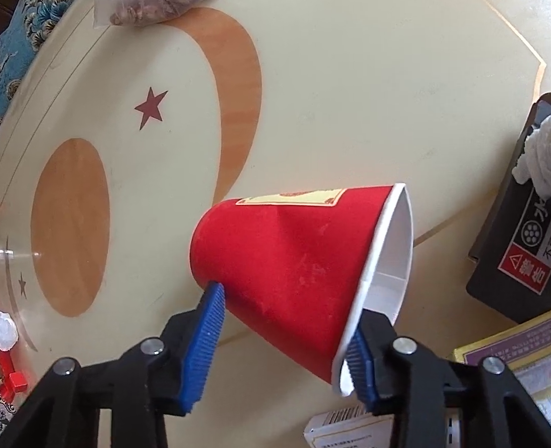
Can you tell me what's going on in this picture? A gripper's dark fingers reach toward a red paper cup lying on its side on a cream surface with orange shapes, with some boxes off to the right.
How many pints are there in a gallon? There are eight pints in a gallon.
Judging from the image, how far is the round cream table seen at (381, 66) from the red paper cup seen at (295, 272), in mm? 131
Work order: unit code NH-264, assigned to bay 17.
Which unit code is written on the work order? NH-264
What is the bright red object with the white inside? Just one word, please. Cup
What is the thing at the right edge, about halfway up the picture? It is a black box with a red label and a white crumpled wad on top.
